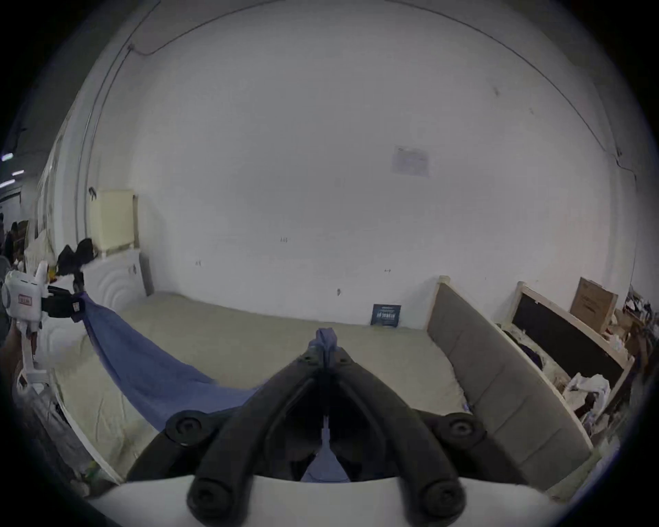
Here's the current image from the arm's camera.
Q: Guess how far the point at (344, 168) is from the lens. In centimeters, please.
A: The range from the camera to the point at (344, 168) is 94.7 cm.
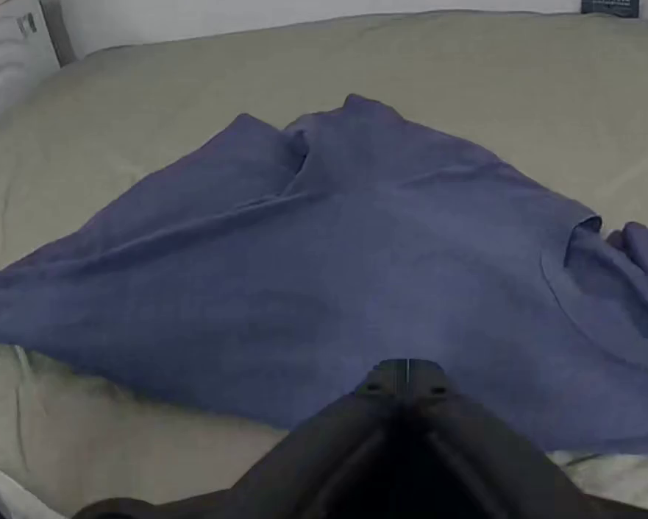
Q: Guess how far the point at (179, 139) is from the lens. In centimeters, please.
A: The range from the camera to the point at (179, 139) is 54.5 cm.
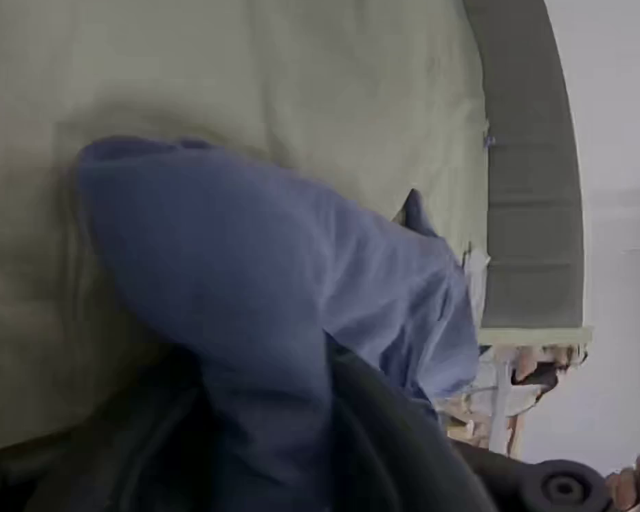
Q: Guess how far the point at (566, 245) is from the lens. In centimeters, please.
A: The range from the camera to the point at (566, 245) is 90.1 cm.
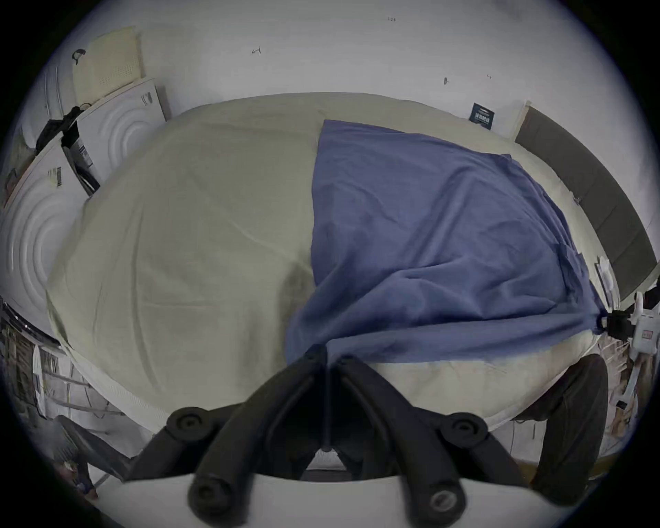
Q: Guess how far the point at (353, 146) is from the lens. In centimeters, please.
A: The range from the camera to the point at (353, 146) is 28.0 cm.
